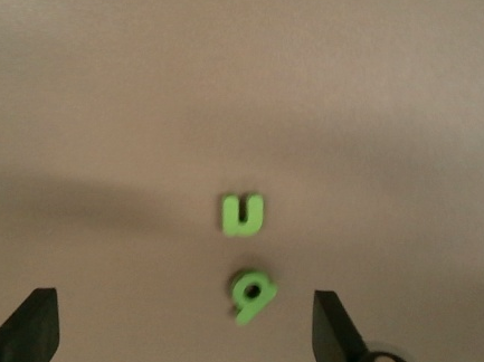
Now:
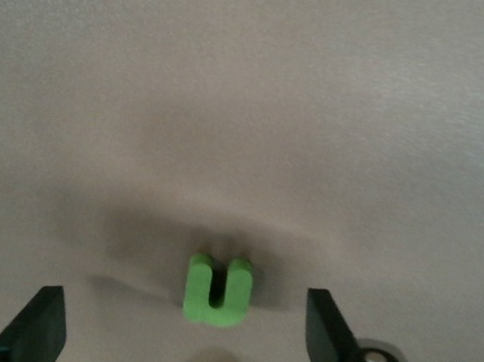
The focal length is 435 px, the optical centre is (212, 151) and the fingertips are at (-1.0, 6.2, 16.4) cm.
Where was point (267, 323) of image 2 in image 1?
[276, 231]
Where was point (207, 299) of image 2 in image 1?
[237, 218]
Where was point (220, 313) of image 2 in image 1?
[246, 226]
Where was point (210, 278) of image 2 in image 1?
[238, 204]
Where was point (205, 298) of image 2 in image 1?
[236, 217]
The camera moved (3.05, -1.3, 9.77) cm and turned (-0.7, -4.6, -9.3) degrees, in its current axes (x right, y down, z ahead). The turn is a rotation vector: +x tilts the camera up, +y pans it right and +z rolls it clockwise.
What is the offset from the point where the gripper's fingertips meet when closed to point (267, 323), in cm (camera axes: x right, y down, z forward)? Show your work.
Match in image 1: (276, 231)
Lens distortion: small
Without the rotation = (276, 231) rotated by (0.7, 4.6, 9.3) degrees = (298, 239)
Shift in y = 239 − 323 = -84 px
Pixels from centre = 239 − 151 = 88 px
Depth = (focal length × move down − pixels from centre × move ahead) ÷ shift = (435 × (-1.3) − 88 × 9.77) ÷ (-84) = (-565.5 − 859.76) ÷ (-84) = -1425.26 ÷ (-84) = 17.0 cm
Right of the camera = (x − centre x) × depth ÷ focal length = (267 − 212) × 17.0 ÷ 435 = 2.1 cm
Down from the camera = (y − centre y) × depth ÷ focal length = (323 − 151) × 17.0 ÷ 435 = 6.7 cm
Offset = (right, down, depth) − fingertips = (2.1, 6.7, 17.0) − (-1.0, 6.2, 16.4) = (3.1, 0.5, 0.6) cm
Between the fingers? maybe
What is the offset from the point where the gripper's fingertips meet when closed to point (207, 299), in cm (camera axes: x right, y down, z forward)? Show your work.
Match in image 1: (237, 218)
Lens distortion: small
Without the rotation = (237, 218) rotated by (0.7, 4.6, 9.3) degrees = (261, 219)
Shift in y = 219 − 299 = -80 px
Pixels from centre = 219 − 151 = 68 px
Depth = (focal length × move down − pixels from centre × move ahead) ÷ shift = (435 × (-1.3) − 68 × 9.77) ÷ (-80) = (-565.5 − 664.36) ÷ (-80) = -1229.86 ÷ (-80) = 15.4 cm
Right of the camera = (x − centre x) × depth ÷ focal length = (207 − 212) × 15.4 ÷ 435 = -0.2 cm
Down from the camera = (y − centre y) × depth ÷ focal length = (299 − 151) × 15.4 ÷ 435 = 5.2 cm
Offset = (right, down, depth) − fingertips = (-0.2, 5.2, 15.4) − (-1.0, 6.2, 16.4) = (0.8, -1.0, -1.0) cm
Between the fingers? yes
